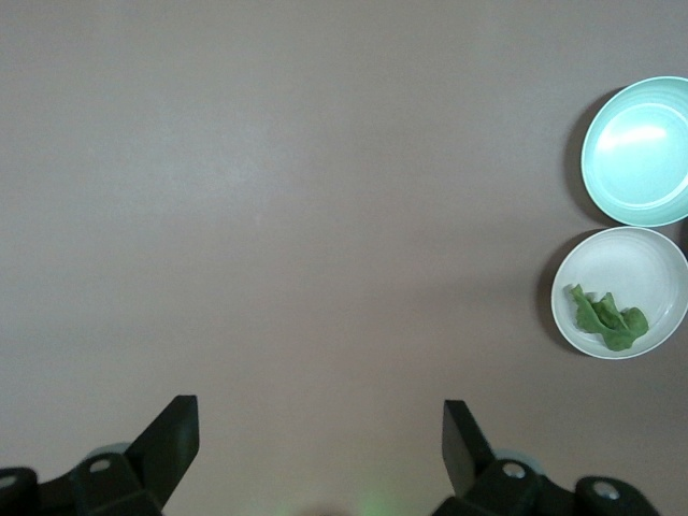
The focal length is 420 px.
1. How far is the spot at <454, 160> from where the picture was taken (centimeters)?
The spot at <454, 160> sits about 59.2 centimeters away.
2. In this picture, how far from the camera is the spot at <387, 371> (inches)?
About 25.7 inches.
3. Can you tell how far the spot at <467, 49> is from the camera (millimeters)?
566 millimeters, roughly.
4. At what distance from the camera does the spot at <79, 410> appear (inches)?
About 26.7 inches.
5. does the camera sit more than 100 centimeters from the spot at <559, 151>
no
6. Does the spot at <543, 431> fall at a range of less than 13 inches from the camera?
no
